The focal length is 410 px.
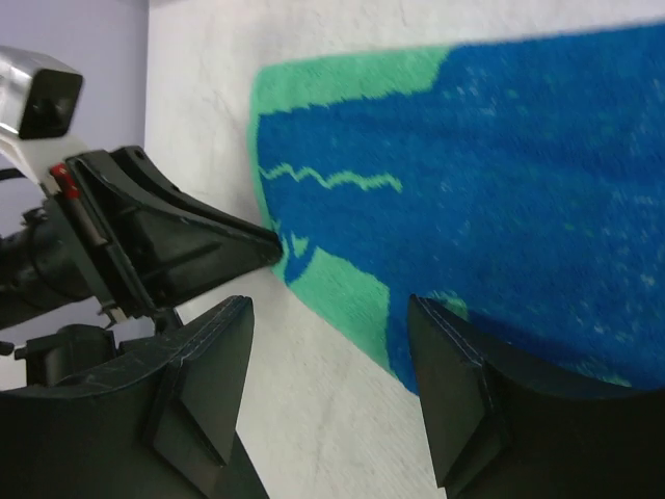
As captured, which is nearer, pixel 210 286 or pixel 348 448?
pixel 348 448

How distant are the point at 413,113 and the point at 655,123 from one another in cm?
7.7

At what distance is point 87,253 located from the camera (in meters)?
0.231

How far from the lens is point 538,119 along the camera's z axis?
0.115 metres

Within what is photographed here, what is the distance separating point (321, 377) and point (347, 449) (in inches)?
1.63

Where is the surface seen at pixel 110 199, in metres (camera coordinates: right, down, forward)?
(-0.126, -0.028, 0.233)

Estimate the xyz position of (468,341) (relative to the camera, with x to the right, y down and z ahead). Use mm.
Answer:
(32, 22, 96)

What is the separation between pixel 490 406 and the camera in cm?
7.6

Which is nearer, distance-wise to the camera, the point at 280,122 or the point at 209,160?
the point at 280,122

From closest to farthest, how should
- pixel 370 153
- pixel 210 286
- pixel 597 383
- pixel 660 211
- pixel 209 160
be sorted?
1. pixel 597 383
2. pixel 660 211
3. pixel 370 153
4. pixel 210 286
5. pixel 209 160

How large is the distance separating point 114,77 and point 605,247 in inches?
26.67

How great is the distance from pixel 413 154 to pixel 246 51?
8.44 inches

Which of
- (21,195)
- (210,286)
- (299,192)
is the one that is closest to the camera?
(299,192)

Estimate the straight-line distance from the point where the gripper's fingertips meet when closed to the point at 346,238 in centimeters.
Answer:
5.3

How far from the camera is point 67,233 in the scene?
9.01 inches

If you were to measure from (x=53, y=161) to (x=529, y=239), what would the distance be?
0.250 metres

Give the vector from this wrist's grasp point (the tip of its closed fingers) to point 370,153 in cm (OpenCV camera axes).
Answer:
(2.0, -5.9, 2.5)

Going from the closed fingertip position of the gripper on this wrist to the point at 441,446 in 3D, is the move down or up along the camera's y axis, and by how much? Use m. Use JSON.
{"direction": "down", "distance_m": 0.035}

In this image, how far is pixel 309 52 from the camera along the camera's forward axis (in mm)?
238

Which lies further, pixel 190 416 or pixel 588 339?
pixel 588 339

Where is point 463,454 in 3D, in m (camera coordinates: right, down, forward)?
(0.030, 0.046, 0.091)

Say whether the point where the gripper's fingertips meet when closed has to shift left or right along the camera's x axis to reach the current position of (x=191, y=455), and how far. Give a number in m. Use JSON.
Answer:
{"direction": "left", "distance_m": 0.028}

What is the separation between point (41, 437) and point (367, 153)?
5.97 inches

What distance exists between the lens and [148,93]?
0.617 m

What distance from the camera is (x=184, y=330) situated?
10.4 centimetres

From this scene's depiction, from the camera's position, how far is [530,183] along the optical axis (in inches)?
4.66

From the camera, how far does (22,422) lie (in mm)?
45
